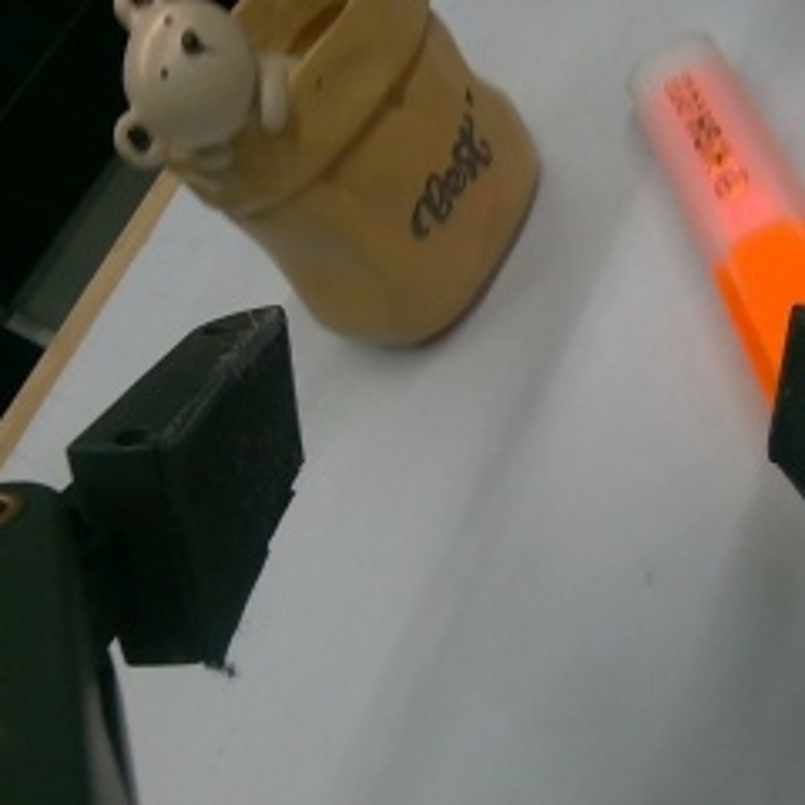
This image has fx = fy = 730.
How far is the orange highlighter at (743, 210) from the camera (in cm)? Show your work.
Real span: about 2.2 cm
Edges: (700, 232), (796, 184)
Apparent span = sqrt((796 - 700)^2 + (232 - 184)^2) = 107 px
Distance = focal length * real span / apparent span = 730 * 2.2 / 107 = 15.0 cm
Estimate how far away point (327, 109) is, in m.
0.158
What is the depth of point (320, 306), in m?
0.204
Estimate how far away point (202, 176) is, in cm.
16.4
